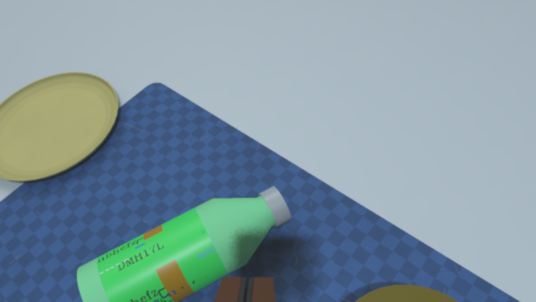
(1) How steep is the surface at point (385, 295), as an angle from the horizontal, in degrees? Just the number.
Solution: 0
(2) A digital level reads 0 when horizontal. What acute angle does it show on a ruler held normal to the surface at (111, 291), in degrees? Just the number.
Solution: 64
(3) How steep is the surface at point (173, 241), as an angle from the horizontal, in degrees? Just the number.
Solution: 3
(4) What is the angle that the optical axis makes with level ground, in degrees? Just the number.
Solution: 53
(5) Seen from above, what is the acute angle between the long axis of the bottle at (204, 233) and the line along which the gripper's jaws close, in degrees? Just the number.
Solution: 29
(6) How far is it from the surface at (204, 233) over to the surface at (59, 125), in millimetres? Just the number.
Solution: 255
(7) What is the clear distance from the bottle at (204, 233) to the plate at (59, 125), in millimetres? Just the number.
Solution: 126
